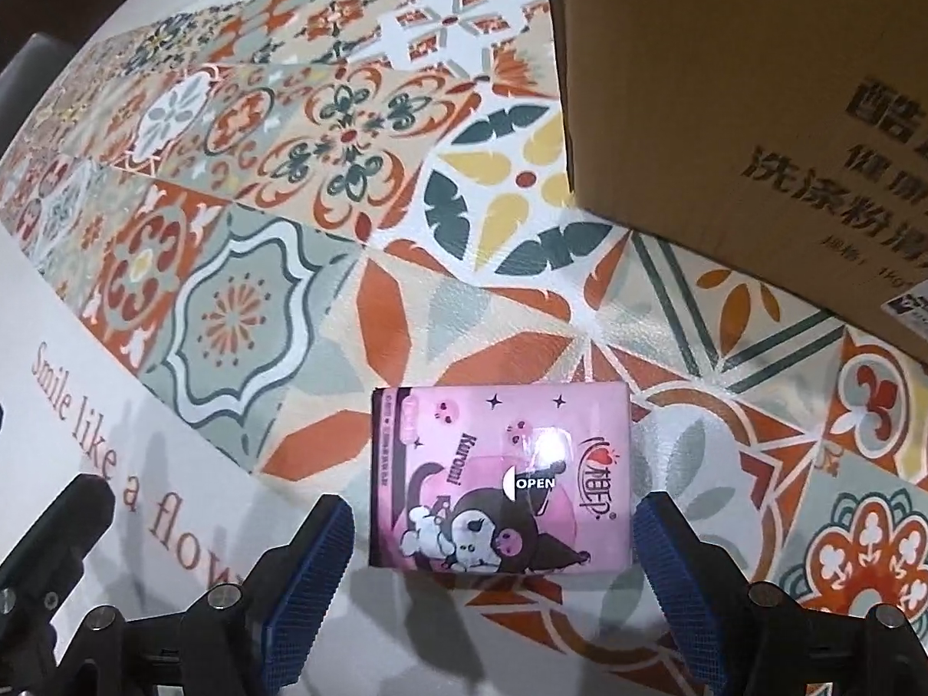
For the pink tissue pack, the stationary target, which direction must the brown cardboard box at pixel [815, 74] be moved horizontally in the image? -> Left
If the robot picked up the brown cardboard box at pixel [815, 74], which way would it have to carry it in the image to reach the pink tissue pack, down or up? -> Down
Along the camera's depth axis, is the brown cardboard box at pixel [815, 74] farther or closer than the pink tissue pack? -> Closer
Based on the image, is the pink tissue pack more than 3.8 cm across? -> Yes
